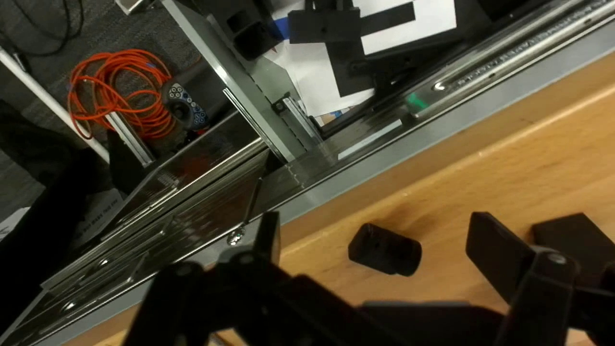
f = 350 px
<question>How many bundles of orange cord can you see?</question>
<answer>One</answer>
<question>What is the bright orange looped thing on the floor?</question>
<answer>A coiled cable or cord</answer>
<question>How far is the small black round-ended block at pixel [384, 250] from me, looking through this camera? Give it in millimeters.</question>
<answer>233</answer>
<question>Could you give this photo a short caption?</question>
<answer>Robot gripper over a wooden tabletop</answer>
